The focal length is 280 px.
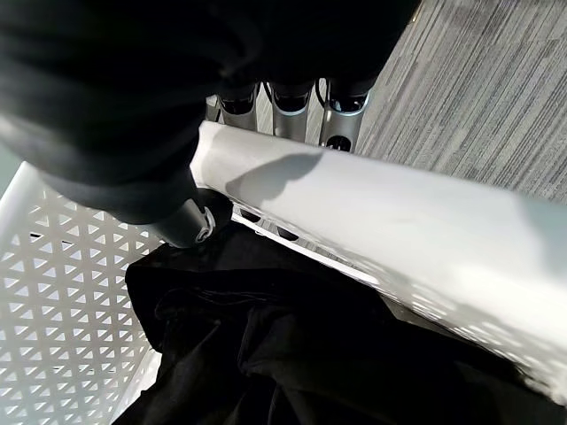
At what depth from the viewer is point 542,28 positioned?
74.4 cm

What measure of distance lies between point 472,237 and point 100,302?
9.13 inches

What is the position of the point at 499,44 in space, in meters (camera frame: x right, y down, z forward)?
(0.710, -0.561, 0.856)

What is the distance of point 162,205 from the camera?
0.075 m

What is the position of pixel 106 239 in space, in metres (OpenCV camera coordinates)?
(-0.116, 0.010, 0.199)

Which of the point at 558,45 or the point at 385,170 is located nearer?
the point at 385,170

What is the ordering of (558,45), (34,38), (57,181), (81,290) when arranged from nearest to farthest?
(34,38)
(57,181)
(81,290)
(558,45)

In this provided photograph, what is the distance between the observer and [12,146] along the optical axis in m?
0.054

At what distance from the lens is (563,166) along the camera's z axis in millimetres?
645

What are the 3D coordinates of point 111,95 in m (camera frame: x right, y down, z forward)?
(-0.027, -0.023, 0.048)

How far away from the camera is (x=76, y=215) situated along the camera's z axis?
17.9cm

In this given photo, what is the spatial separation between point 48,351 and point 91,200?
0.188 metres

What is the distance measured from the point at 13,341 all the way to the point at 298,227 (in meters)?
0.196

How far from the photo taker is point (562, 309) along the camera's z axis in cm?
6.1

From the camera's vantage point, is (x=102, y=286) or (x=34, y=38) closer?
(x=34, y=38)

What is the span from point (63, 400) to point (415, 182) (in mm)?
275

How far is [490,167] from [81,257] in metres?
0.994

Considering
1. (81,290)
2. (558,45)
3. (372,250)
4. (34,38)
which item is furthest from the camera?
(558,45)

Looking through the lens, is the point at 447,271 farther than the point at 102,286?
No

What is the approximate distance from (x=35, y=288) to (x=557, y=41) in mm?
1160

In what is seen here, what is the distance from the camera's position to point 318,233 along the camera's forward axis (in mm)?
92

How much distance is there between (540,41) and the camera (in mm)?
743

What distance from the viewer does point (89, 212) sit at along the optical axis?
0.184m
